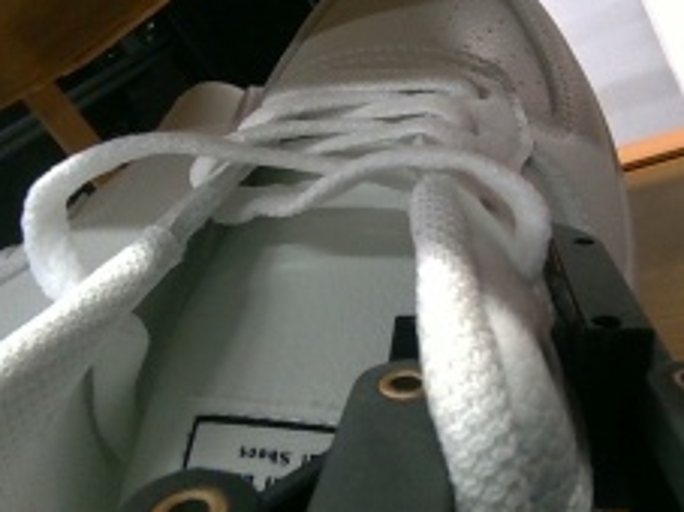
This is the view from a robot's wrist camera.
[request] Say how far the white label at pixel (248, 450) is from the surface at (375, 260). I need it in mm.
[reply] Straight line: 41 millimeters.
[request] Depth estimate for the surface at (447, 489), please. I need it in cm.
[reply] That's 6.0 centimeters.
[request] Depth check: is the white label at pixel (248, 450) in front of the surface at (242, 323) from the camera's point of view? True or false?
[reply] true
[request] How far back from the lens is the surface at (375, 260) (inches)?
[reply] About 5.0 inches.
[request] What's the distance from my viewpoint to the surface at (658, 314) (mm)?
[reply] The camera is 206 millimeters from the surface at (658, 314).
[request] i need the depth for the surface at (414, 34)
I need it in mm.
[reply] Looks like 168 millimeters.
